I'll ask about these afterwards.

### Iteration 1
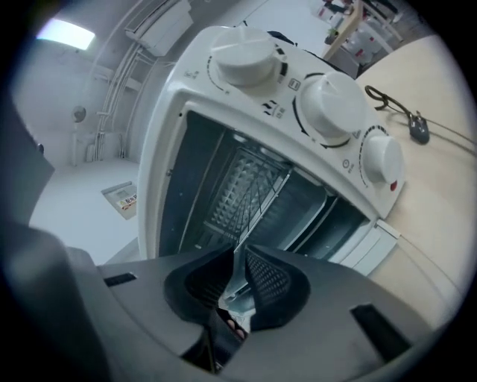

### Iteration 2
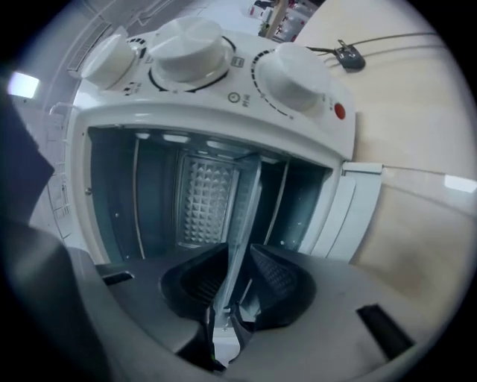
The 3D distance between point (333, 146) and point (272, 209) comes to 10 centimeters.
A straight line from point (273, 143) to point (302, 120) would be 2 centimeters long.
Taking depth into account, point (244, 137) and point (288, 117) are 3 centimeters apart.
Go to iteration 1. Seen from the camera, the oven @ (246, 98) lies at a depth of 6 centimeters.
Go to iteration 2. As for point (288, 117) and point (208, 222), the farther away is point (208, 222).
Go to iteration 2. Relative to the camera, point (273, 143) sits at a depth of 6 centimeters.
